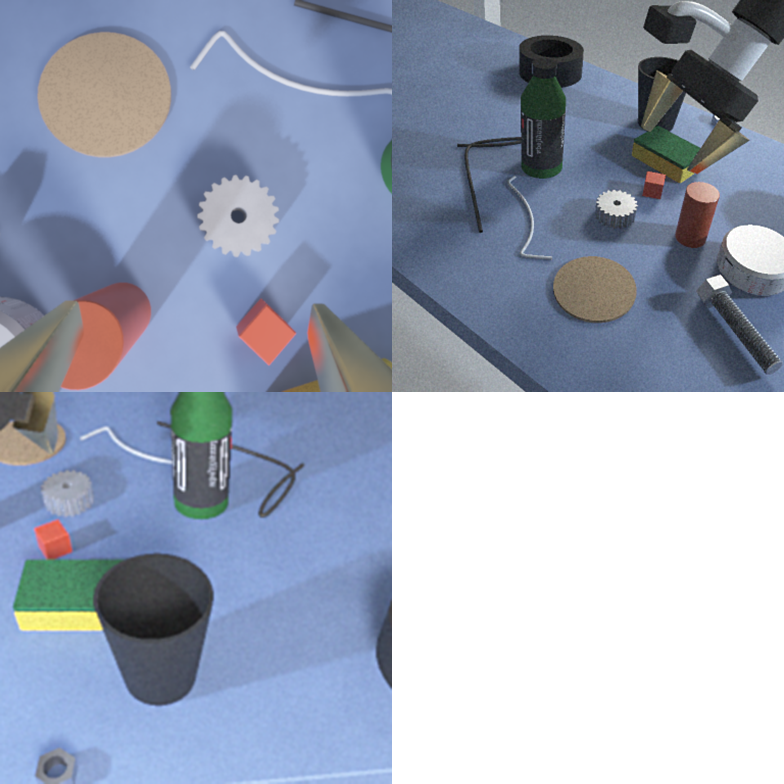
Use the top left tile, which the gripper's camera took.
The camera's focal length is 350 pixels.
What direction, left or right, puts the gripper in line with the gear?
right
need to line the fingers up with the cube @ column 265, row 331, which way, left or right?
right
Which direction along the image's vertical axis must the gripper shift to point at the cylinder @ column 107, row 332?
down
Which way is the coaster, left or right of the gripper jaws?
left
Do I correct left or right to get aligned with the cylinder @ column 107, row 332?
left
